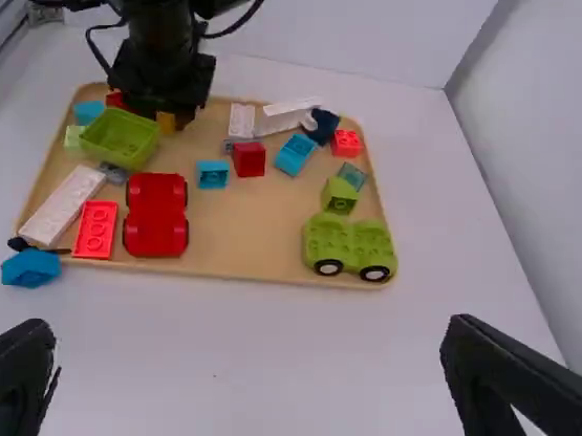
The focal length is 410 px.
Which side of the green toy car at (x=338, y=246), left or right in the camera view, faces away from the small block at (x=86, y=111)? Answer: right
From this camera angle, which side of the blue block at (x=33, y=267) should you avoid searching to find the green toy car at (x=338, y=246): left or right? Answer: left
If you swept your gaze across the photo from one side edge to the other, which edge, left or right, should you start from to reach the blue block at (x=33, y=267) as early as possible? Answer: left
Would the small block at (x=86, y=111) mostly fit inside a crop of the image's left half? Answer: yes
